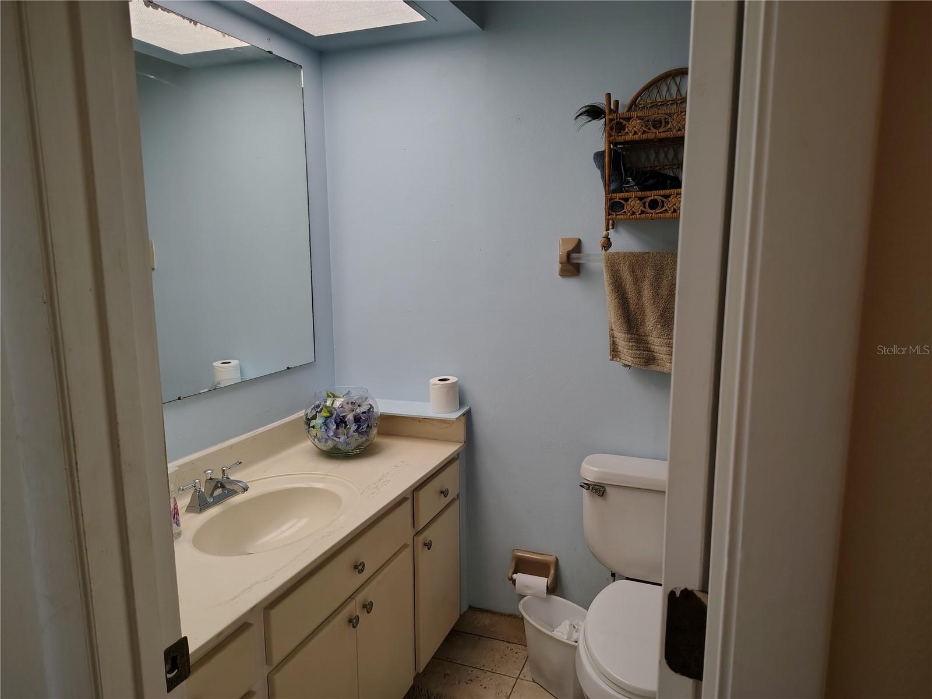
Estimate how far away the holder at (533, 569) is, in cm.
235.4
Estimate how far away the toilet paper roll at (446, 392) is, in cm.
232.3
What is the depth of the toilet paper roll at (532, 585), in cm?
232.0
